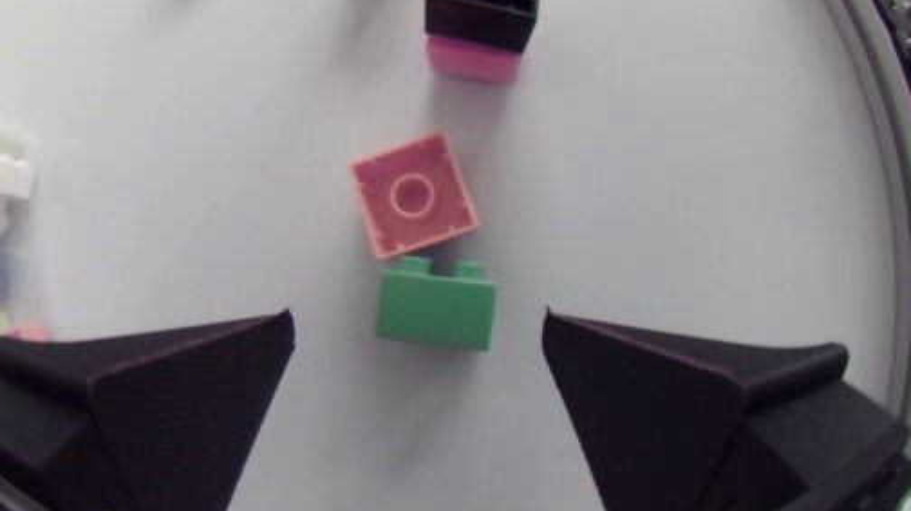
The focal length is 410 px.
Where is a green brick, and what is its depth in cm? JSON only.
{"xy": [436, 309], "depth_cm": 10.3}
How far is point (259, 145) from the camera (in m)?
0.15
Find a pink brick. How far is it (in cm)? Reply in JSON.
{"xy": [407, 181], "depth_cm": 12.4}
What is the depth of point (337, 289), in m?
0.14
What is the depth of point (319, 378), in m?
0.14
